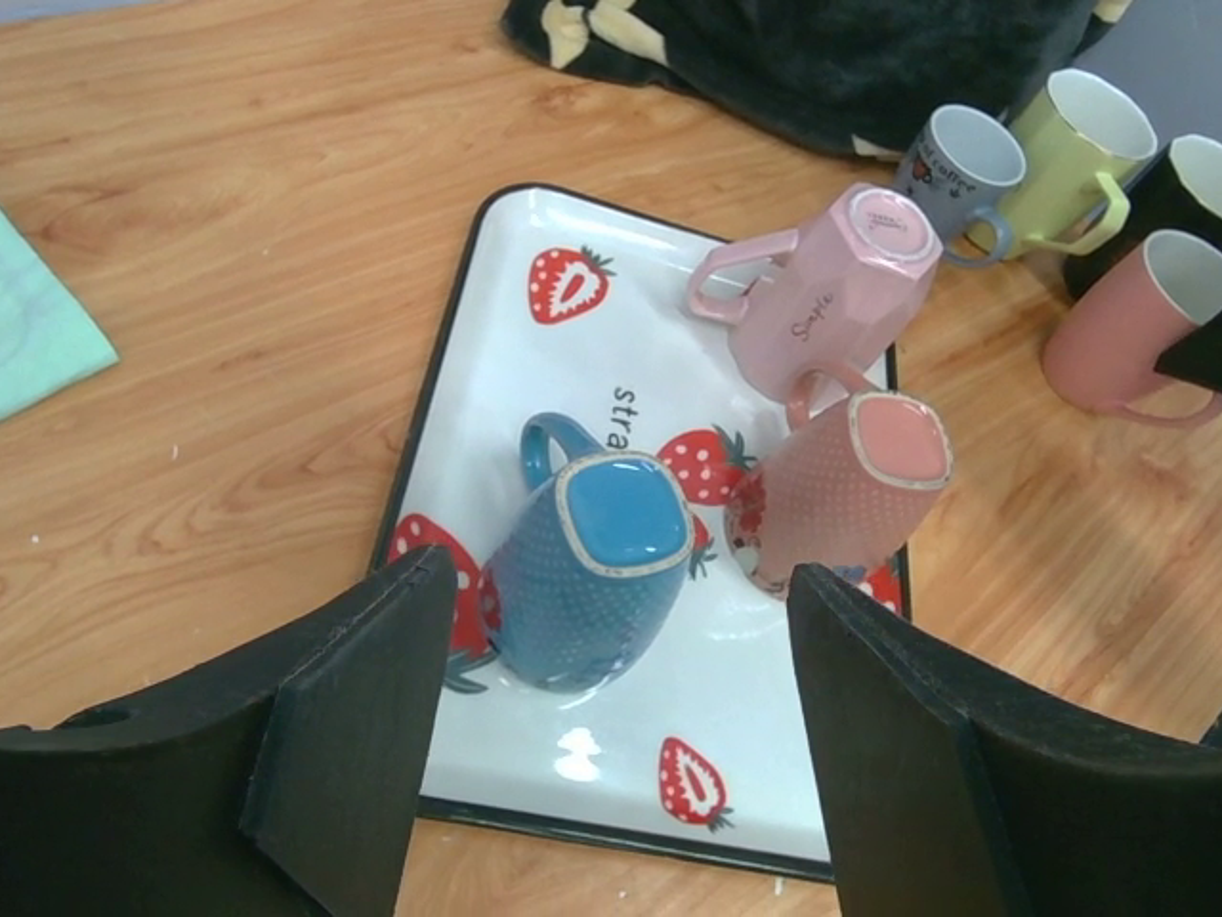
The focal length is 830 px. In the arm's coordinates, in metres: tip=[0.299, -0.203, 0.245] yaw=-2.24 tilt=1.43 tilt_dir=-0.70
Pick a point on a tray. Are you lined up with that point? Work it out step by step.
Tray: at (560, 765)
Spot straight below the gripper: (479, 793)
Error right in the picture ≈ 0.033 m
Error up in the picture ≈ 0.015 m
Picture right, in the arm's axes = (cos(yaw), sin(yaw)) = (cos(-2.24), sin(-2.24)) = (-0.620, -0.784)
Picture up, in the arm's axes = (-sin(yaw), cos(yaw)) = (0.784, -0.620)
Move = error right × picture right + error up × picture up = 0.033 × (-0.620, -0.784) + 0.015 × (0.784, -0.620) = (-0.009, -0.035) m
Goal = tip + move = (0.299, -0.203) + (-0.009, -0.035) = (0.290, -0.238) m
Distance to move = √((-0.009)² + (-0.035)²) = 0.036 m
Lined up (within 0.02 m)? 0.036 ≥ 0.02, so no
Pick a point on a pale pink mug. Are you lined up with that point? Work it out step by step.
Pale pink mug: at (831, 505)
Spot straight below the gripper: (479, 793)
Error right in the picture ≈ 0.132 m
Error up in the picture ≈ 0.115 m
Picture right, in the arm's axes = (cos(yaw), sin(yaw)) = (cos(-2.24), sin(-2.24)) = (-0.620, -0.784)
Picture up, in the arm's axes = (-sin(yaw), cos(yaw)) = (0.784, -0.620)
Move = error right × picture right + error up × picture up = 0.132 × (-0.620, -0.784) + 0.115 × (0.784, -0.620) = (0.008, -0.175) m
Goal = tip + move = (0.299, -0.203) + (0.008, -0.175) = (0.307, -0.378) m
Distance to move = √(0.008² + (-0.175)²) = 0.175 m
Lined up (within 0.02 m)? 0.175 ≥ 0.02, so no
